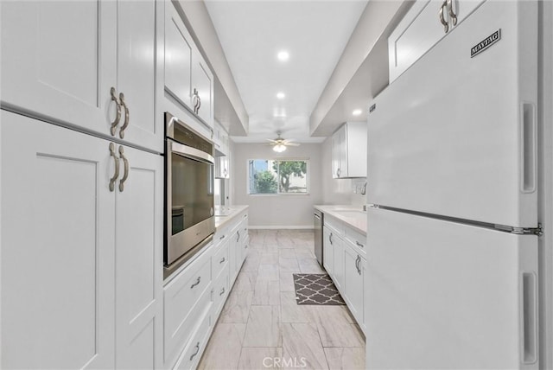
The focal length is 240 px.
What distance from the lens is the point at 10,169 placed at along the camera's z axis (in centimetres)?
45

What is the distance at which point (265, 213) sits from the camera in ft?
23.6

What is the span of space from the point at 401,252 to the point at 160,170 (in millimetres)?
1083

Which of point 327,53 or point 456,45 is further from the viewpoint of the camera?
point 327,53

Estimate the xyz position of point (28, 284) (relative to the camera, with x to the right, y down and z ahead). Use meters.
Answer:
(-0.51, 0.20, 0.49)

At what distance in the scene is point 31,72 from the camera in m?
0.49

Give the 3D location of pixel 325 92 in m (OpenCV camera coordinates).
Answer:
(0.68, -1.30, 3.34)

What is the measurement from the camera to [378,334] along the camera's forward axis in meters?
1.15

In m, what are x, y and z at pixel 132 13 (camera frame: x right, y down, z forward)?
(-0.52, -0.62, 0.86)

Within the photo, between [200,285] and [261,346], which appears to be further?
[261,346]

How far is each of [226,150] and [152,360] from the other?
11.8ft

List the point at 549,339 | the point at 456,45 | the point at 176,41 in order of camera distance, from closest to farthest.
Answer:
the point at 549,339, the point at 456,45, the point at 176,41

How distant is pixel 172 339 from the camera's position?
1.20 metres

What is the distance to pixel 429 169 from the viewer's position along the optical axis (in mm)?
791

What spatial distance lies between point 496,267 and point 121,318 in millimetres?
1077

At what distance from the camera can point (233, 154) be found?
7043mm

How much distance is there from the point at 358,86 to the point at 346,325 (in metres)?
2.28

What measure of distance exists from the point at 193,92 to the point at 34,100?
111cm

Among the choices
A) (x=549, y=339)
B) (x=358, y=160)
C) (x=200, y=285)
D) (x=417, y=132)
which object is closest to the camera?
(x=549, y=339)

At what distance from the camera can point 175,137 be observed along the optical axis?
1221mm

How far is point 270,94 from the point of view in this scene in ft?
11.6

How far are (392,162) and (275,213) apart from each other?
627 centimetres

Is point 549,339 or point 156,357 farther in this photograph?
point 156,357
